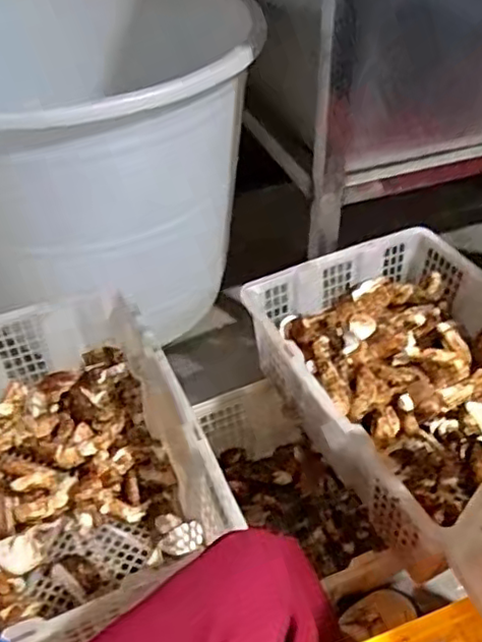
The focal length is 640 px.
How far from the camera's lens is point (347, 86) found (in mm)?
937

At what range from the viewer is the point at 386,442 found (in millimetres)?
776

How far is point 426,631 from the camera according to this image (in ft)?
1.98

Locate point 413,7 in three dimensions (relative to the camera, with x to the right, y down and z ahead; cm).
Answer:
(23.9, -43.3, 88.6)

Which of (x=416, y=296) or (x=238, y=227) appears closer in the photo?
(x=416, y=296)

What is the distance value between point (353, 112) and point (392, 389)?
16.69 inches

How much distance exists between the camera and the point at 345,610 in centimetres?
88.2

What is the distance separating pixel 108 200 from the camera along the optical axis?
1.05m

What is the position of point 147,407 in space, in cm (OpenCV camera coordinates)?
(-15.1, 14.1, 104.5)

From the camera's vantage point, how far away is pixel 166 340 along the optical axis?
1.31 metres

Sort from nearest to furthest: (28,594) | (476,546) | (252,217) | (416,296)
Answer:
(476,546)
(28,594)
(416,296)
(252,217)

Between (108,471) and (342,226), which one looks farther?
(342,226)

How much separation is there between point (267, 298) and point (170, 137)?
275 mm

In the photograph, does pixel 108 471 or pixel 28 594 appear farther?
pixel 108 471

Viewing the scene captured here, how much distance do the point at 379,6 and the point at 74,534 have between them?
811 millimetres

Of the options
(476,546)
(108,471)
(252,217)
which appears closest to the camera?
(476,546)

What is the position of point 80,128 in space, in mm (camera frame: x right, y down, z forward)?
(-211, -254, 865)

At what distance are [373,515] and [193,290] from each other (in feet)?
2.10

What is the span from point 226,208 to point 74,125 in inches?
14.34

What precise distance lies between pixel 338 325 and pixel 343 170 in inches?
10.77

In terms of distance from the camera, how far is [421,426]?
819mm

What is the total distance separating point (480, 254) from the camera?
60.45 inches

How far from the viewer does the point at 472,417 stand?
0.80 m
